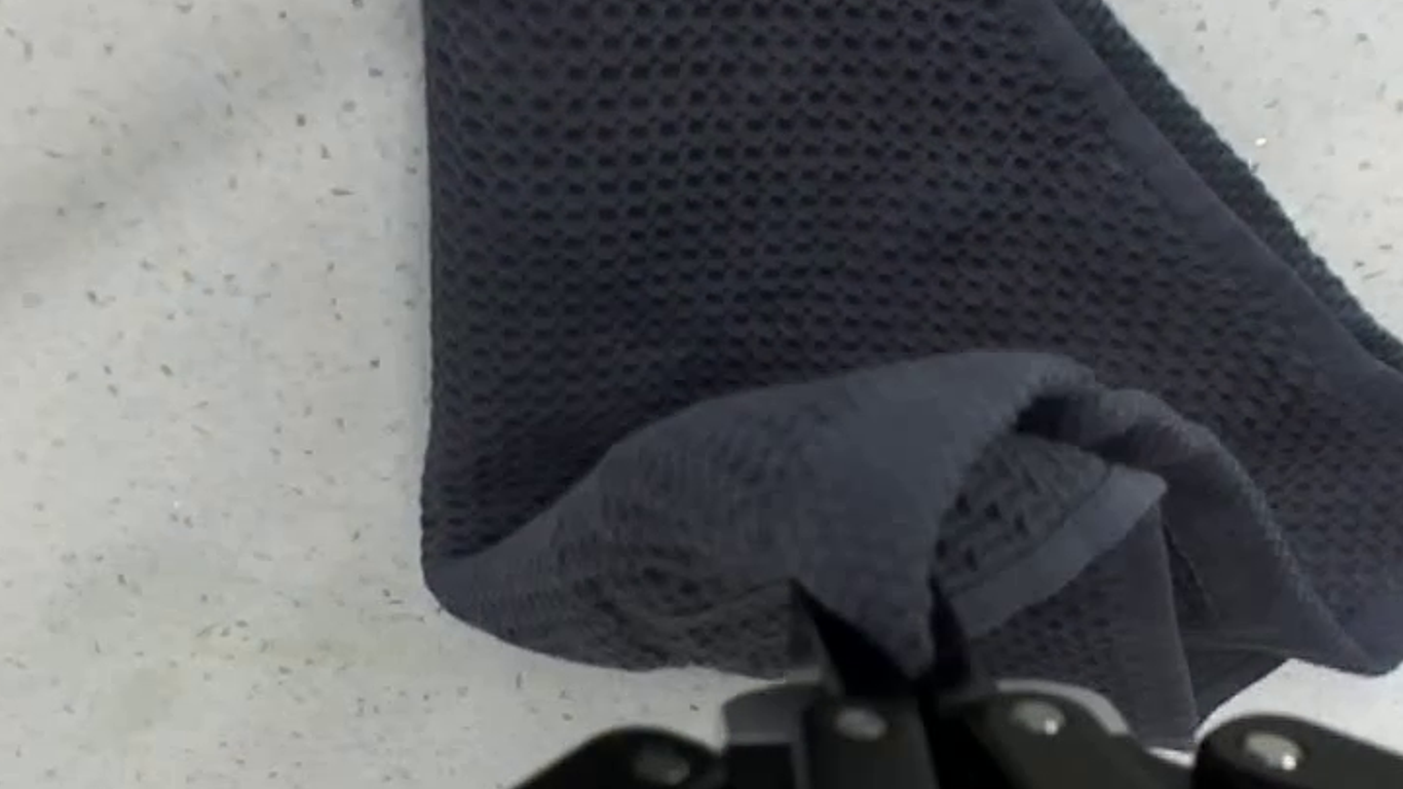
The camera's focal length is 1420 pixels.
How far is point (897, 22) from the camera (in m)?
0.267
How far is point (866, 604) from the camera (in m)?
0.149
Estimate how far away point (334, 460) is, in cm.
32.4
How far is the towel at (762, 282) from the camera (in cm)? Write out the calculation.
True size: about 18.7 cm
Endpoints: (433, 282), (1341, 282)
Size in pixels = 1341 - 433 = 908 px
Depth = focal length * true size / size in pixels = 1420 * 18.7 / 908 = 29.2 cm
